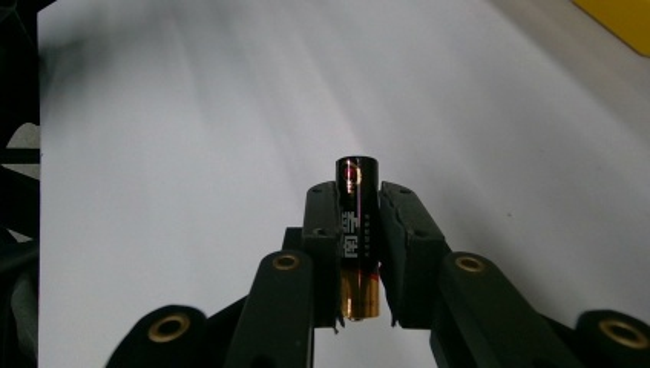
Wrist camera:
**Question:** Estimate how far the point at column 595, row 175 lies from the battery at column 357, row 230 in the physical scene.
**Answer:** Roughly 11.8 centimeters.

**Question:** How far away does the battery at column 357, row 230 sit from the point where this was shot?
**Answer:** Close to 9.1 centimeters.

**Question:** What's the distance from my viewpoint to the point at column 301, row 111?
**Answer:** About 20.0 centimeters from the camera.

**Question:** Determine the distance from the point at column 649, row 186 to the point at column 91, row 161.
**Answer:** About 32.0 centimeters, straight-line.

